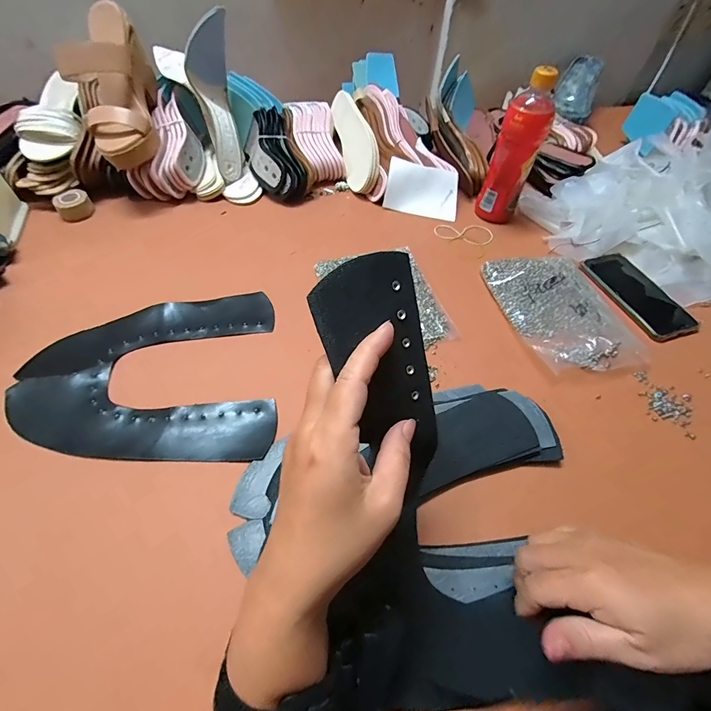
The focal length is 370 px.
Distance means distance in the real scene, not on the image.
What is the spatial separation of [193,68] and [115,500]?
66.0 cm

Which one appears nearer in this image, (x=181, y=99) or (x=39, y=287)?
(x=39, y=287)

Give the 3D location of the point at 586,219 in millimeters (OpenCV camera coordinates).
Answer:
(363, -214, 587)

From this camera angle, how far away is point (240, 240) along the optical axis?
579mm

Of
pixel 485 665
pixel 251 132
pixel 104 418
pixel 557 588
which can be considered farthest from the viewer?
pixel 251 132

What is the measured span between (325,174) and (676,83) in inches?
39.24

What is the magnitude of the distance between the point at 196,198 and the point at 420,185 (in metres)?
0.377

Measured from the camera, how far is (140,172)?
589 mm

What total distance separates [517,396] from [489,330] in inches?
4.22

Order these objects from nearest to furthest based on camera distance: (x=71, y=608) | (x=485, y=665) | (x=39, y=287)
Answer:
(x=485, y=665) → (x=71, y=608) → (x=39, y=287)

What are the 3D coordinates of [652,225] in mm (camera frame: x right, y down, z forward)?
(451, -196, 567)

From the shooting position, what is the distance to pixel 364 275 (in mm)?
213

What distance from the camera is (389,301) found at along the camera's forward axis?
0.726 feet

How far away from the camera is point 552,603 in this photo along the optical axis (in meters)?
0.241

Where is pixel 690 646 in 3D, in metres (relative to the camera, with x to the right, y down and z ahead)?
(0.185, 0.161, 0.206)

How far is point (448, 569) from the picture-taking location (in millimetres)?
306

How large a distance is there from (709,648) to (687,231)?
0.544m

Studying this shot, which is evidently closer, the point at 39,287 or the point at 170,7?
the point at 39,287

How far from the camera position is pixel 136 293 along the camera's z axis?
51.3 centimetres

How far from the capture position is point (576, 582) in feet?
0.772

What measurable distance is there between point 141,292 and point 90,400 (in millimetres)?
182

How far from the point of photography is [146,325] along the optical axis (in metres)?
0.462

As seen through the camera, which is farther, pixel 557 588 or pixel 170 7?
pixel 170 7
